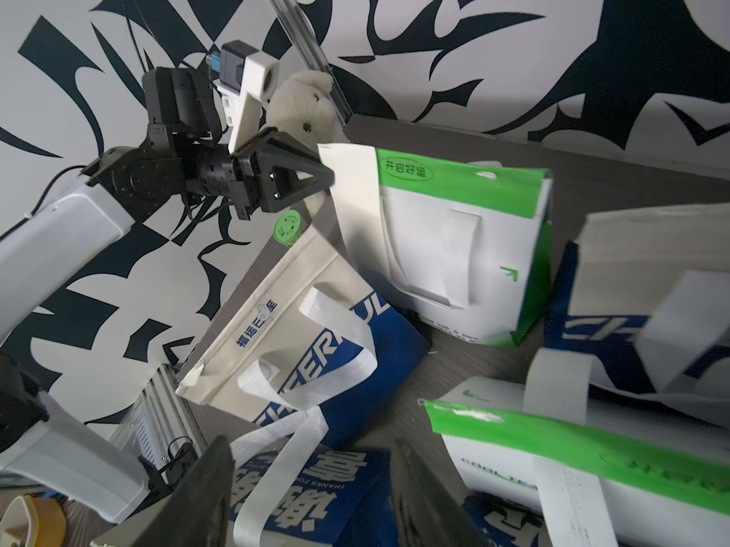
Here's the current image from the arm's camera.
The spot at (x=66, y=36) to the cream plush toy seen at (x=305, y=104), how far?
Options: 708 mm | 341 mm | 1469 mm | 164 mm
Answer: 341 mm
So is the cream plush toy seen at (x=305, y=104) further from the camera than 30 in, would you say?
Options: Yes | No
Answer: No
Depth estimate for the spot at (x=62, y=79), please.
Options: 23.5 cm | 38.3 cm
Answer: 38.3 cm
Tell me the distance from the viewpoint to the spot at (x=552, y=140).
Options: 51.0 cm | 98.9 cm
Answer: 51.0 cm
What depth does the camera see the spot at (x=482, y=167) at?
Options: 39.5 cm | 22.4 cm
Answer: 22.4 cm
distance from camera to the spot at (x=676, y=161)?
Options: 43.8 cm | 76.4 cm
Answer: 43.8 cm
